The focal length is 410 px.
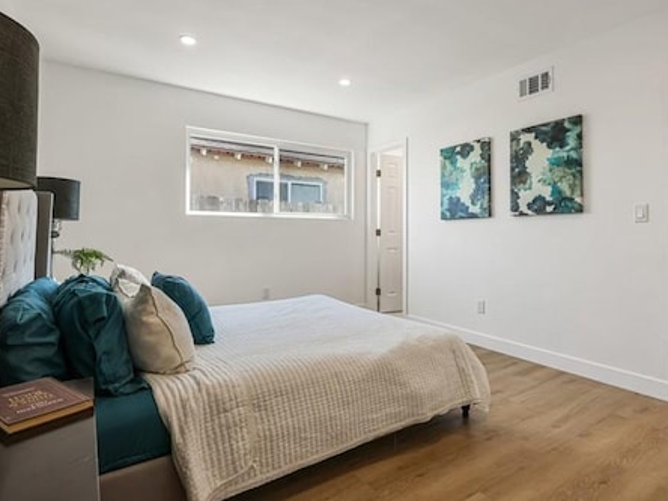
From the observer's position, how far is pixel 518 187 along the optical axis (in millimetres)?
3434

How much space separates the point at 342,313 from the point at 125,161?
2.63 meters

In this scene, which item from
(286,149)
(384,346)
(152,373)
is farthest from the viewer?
(286,149)

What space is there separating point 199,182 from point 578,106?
360cm

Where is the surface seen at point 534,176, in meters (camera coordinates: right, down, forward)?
(1.68, -0.62, 3.30)

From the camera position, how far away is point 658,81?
8.48ft

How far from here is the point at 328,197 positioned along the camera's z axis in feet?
17.0

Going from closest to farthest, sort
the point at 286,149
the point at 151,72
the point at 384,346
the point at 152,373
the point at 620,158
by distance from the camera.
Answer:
the point at 152,373, the point at 384,346, the point at 620,158, the point at 151,72, the point at 286,149

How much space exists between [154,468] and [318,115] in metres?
4.28

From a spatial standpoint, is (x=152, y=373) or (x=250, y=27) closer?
(x=152, y=373)

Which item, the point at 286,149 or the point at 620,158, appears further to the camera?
the point at 286,149

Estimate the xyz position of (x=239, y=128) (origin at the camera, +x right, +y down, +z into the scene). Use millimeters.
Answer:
(-1028, -1352, 4447)

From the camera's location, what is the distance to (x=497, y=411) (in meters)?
2.50

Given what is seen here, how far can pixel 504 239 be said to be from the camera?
11.9ft

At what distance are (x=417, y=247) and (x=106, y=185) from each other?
323 centimetres

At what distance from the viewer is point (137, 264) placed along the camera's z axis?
3962mm

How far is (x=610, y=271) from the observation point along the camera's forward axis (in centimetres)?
289

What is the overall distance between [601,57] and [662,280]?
5.43 ft

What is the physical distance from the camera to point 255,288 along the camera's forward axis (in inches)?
179

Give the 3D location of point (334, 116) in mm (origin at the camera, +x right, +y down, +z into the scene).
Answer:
(19, -1698, 5043)

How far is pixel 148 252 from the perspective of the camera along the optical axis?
4.01 metres

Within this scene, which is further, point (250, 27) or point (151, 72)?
point (151, 72)

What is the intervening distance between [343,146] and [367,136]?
0.42 metres
